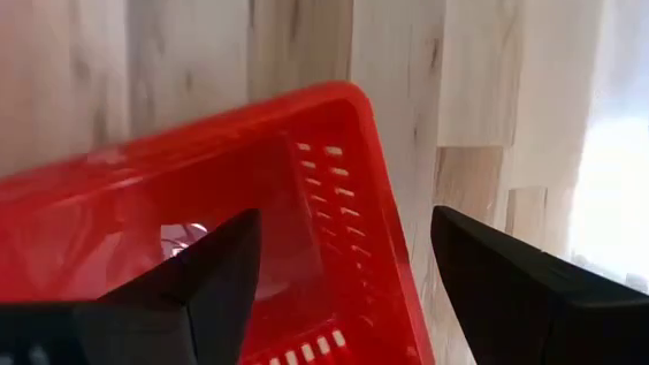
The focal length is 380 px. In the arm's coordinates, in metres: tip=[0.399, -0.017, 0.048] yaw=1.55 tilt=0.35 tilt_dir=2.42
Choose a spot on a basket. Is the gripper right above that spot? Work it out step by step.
Basket: pixel (53, 233)
Spot straight below the gripper: (317, 197)
Error right in the image ≈ -0.099 m
Error up in the image ≈ -0.012 m
Image right, in the arm's axes = (cos(yaw), sin(yaw)) = (cos(1.55), sin(1.55)) = (0.021, 1.000)
Image up, in the arm's axes = (-sin(yaw), cos(yaw)) = (-1.000, 0.021)
Move = error right × image right + error up × image up = -0.099 × (0.021, 1.000) + (-0.012) × (-1.000, 0.021) = (0.010, -0.099) m
New position = tip + move = (0.399, -0.017) + (0.010, -0.099) = (0.409, -0.116) m
Distance to move = √(0.010² + (-0.099)²) = 0.100 m
Lined up (within 0.02 m)? 0.100 ≥ 0.02, so no
